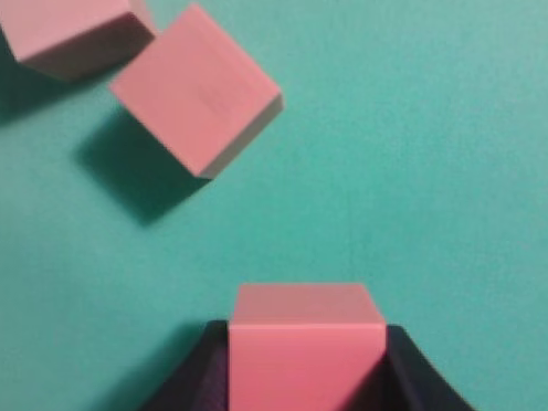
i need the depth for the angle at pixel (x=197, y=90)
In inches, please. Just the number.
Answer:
5.3
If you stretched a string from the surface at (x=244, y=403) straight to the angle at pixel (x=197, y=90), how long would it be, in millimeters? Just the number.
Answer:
74
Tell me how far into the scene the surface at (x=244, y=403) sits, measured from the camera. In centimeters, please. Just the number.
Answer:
10.5
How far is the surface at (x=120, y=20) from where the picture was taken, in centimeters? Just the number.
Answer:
13.9
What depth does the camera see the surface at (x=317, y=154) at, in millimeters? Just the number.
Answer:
163
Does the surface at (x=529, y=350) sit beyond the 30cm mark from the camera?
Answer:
no
